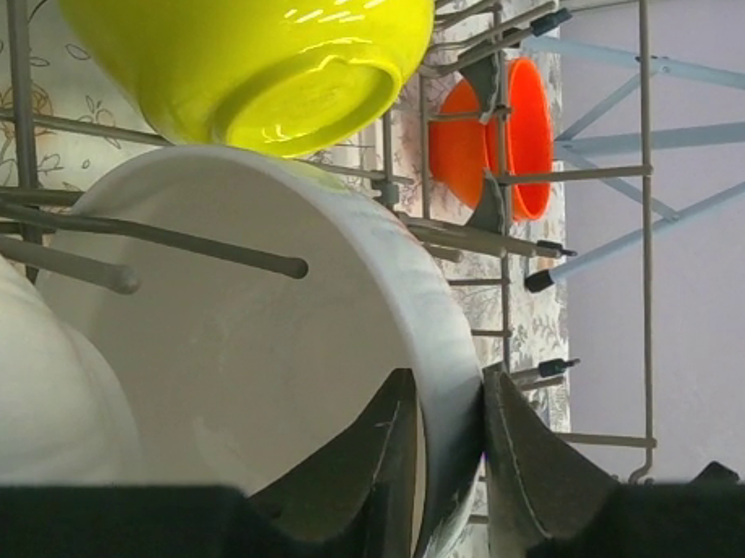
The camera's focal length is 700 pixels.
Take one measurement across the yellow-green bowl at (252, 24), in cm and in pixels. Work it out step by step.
Physical size ≈ 9.8 cm
Edges: (70, 24), (430, 24)
Size in the image = 430 − 70 = 360 px
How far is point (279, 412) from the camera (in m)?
0.190
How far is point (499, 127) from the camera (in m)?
0.395
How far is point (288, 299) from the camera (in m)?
0.183
